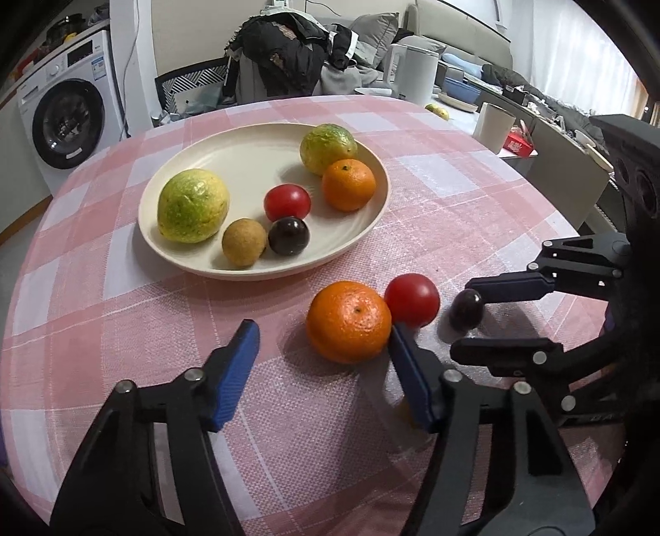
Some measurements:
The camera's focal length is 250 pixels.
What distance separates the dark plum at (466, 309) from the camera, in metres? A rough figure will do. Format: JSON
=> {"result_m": 0.12}
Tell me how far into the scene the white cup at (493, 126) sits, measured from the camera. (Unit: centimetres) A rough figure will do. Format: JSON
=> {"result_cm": 47}
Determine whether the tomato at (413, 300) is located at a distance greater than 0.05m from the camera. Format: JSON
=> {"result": true}
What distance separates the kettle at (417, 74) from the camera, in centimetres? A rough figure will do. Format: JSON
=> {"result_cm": 63}
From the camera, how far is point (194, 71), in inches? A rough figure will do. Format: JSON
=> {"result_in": 45}
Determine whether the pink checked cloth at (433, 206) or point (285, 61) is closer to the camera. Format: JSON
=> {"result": "pink checked cloth at (433, 206)"}
